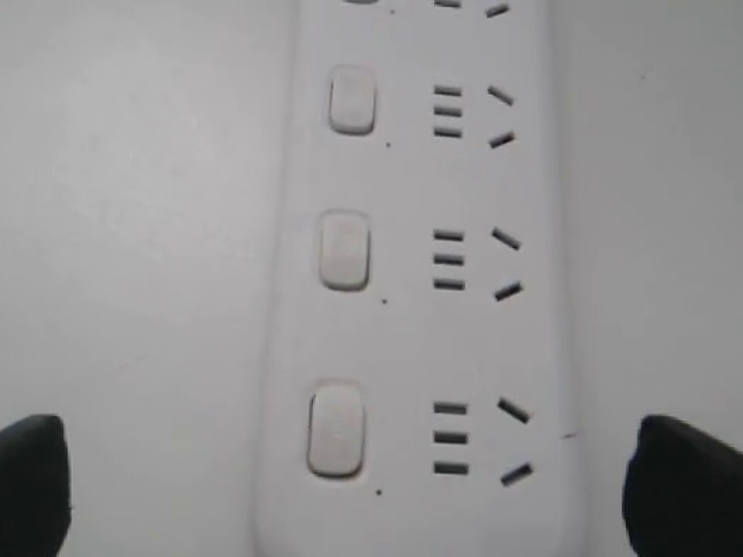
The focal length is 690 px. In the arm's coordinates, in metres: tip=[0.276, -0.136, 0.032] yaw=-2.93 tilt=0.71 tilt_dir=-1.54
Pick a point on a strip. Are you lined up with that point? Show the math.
Strip: pixel (422, 354)
Going straight down, the gripper lands at: (339, 500)
Offset right in the picture ≈ 0.019 m
Offset up in the picture ≈ 0.032 m
Picture right, in the arm's axes = (cos(yaw), sin(yaw)) = (cos(-2.93), sin(-2.93)) = (-0.978, -0.210)
Picture up, in the arm's axes = (-sin(yaw), cos(yaw)) = (0.210, -0.978)
Move = offset right × picture right + offset up × picture up = 0.019 × (-0.978, -0.210) + 0.032 × (0.210, -0.978) = (-0.012, -0.035) m
Goal = tip + move = (0.276, -0.136) + (-0.012, -0.035) = (0.264, -0.171) m
Distance to move = √((-0.012)² + (-0.035)²) = 0.037 m
Lined up (within 0.02 m)? 0.037 ≥ 0.02, so no
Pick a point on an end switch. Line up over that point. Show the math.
End switch: pixel (334, 430)
Going straight down, the gripper lands at: (339, 500)
Offset right in the picture ≈ -0.001 m
Offset up in the picture ≈ 0.014 m
Picture right, in the arm's axes = (cos(yaw), sin(yaw)) = (cos(-2.93), sin(-2.93)) = (-0.978, -0.210)
Picture up, in the arm's axes = (-sin(yaw), cos(yaw)) = (0.210, -0.978)
Move = offset right × picture right + offset up × picture up = -0.001 × (-0.978, -0.210) + 0.014 × (0.210, -0.978) = (0.004, -0.013) m
Goal = tip + move = (0.276, -0.136) + (0.004, -0.013) = (0.280, -0.149) m
Distance to move = √(0.004² + (-0.013)²) = 0.014 m
Already lined up (within 0.02 m)? 0.014 < 0.02, so yes
